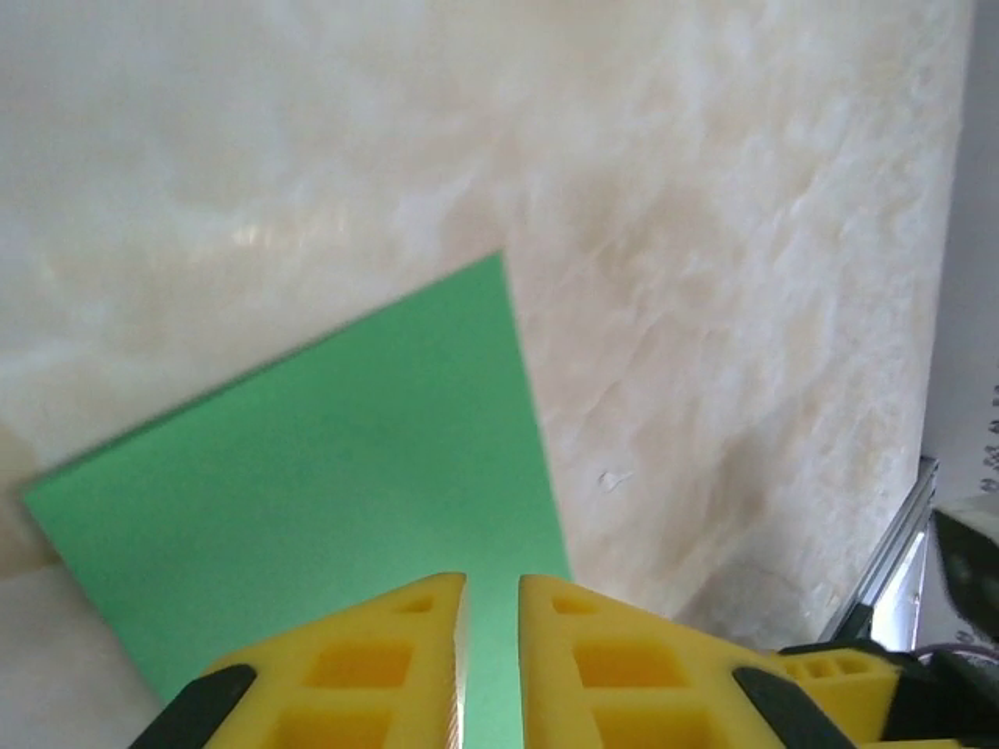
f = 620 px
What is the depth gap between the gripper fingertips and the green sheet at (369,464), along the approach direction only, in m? roughly 0.035 meters
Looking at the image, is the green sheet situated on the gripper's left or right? left
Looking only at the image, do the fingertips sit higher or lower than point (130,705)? higher
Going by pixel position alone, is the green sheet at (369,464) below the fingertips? no
